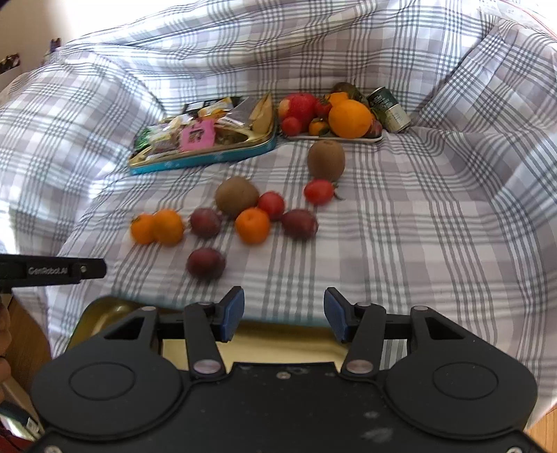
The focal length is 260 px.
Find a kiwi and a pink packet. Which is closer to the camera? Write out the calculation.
Kiwi: at (236, 194), depth ≈ 30.8 cm
Pink packet: at (198, 136), depth ≈ 43.5 cm
Depths: 30.8 < 43.5
Closer to the camera: kiwi
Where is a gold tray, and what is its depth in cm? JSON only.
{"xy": [256, 342], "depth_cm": 23.3}
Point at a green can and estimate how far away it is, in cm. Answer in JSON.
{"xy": [389, 112], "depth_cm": 45.0}
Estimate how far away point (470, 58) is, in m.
0.295
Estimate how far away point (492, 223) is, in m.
0.259
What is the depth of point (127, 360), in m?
0.051
